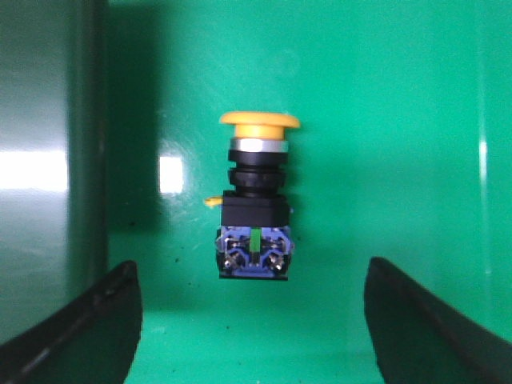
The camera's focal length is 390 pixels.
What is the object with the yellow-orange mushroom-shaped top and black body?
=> A push-button switch
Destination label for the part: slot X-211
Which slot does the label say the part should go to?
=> X-211
Left or right: where is the point near (384, 120) relative to the jaws?
=> right
I need to know whether the button near (254, 210) is less than 4 centimetres from the hand's fingertips. True or false?
=> false
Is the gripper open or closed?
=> Open
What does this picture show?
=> A push-button switch with a yellow-orange cap lies on a shiny green surface, with two dark gripper fingers at the bottom of the view.
